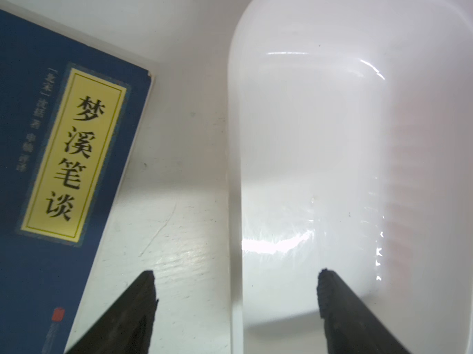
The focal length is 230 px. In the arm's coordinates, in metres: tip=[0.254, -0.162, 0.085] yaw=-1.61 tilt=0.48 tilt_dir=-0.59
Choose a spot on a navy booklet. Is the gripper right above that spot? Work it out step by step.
Navy booklet: at (7, 162)
Where the gripper would land: (216, 219)
Gap right in the picture ≈ -0.118 m
Gap up in the picture ≈ 0.043 m
Picture right, in the arm's axes = (cos(yaw), sin(yaw)) = (cos(-1.61), sin(-1.61)) = (-0.039, -0.999)
Picture up, in the arm's axes = (-sin(yaw), cos(yaw)) = (0.999, -0.039)
Move = gap right * picture right + gap up * picture up = -0.118 * (-0.039, -0.999) + 0.043 * (0.999, -0.039) = (0.048, 0.116) m
New position = tip + move = (0.254, -0.162) + (0.048, 0.116) = (0.302, -0.046) m
Length of the move = sqrt(0.048^2 + 0.116^2) = 0.126 m
Lined up (within 0.02 m)? 0.126 >= 0.02, so no
